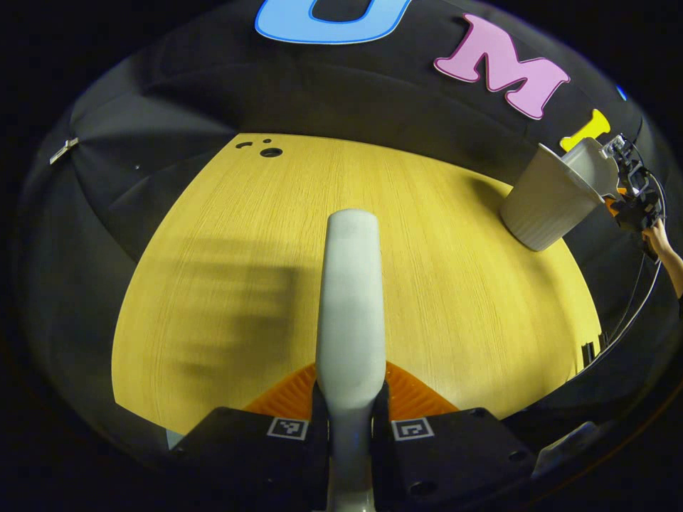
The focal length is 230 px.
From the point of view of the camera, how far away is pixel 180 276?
264 millimetres

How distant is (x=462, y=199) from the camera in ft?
1.60

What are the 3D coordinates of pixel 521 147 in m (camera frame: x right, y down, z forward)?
(0.531, -0.373, 0.442)

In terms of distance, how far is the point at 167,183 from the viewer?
17.89 inches

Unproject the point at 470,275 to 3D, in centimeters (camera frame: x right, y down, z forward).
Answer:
(21.9, 3.7, 34.1)

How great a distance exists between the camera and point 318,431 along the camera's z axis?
2.58 inches

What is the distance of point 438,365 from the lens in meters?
0.24

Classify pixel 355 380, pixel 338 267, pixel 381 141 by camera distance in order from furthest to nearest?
pixel 381 141 → pixel 338 267 → pixel 355 380

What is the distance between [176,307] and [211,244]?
0.12 meters

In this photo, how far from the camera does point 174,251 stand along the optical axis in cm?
28.5

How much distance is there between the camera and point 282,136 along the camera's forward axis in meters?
0.55

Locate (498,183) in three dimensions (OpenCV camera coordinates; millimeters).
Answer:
(540, -288, 614)

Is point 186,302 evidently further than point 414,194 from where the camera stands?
No

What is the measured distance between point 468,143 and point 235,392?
30.84 inches

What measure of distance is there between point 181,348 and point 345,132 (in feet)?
2.13

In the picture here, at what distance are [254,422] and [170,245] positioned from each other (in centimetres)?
34.4

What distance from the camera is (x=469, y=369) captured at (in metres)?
0.24

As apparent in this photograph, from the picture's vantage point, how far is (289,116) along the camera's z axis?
489mm

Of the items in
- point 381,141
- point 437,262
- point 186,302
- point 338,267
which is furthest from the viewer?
point 381,141

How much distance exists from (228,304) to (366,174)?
0.41 m

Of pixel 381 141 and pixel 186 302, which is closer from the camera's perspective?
pixel 186 302

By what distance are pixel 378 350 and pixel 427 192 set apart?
18.46 inches
